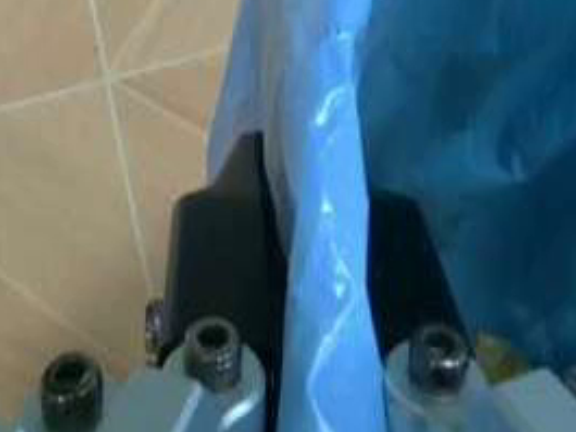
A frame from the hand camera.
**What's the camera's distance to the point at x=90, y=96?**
I'd say 53.0 cm.

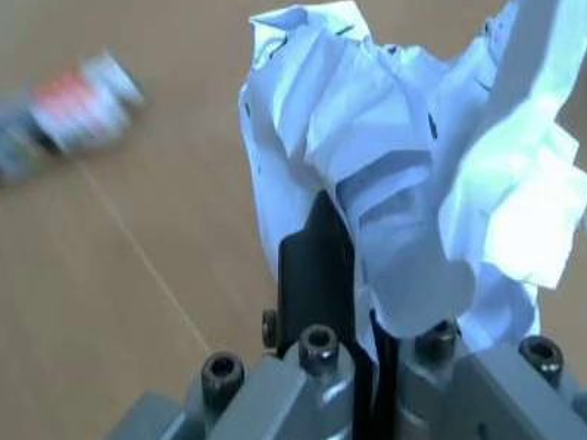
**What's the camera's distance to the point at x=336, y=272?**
I'd say 11.3 cm.

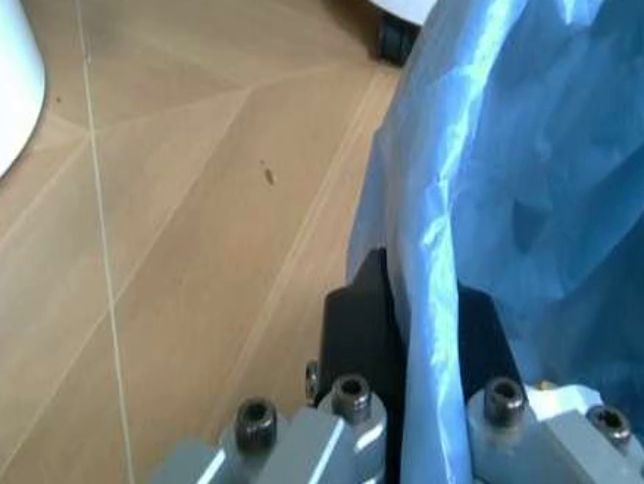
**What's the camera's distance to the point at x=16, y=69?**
I'd say 57.6 cm.

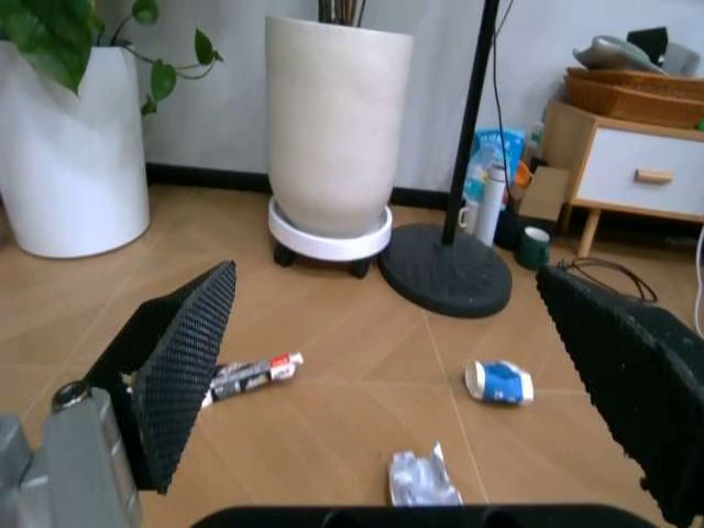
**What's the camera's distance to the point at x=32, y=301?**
I'd say 85.5 cm.

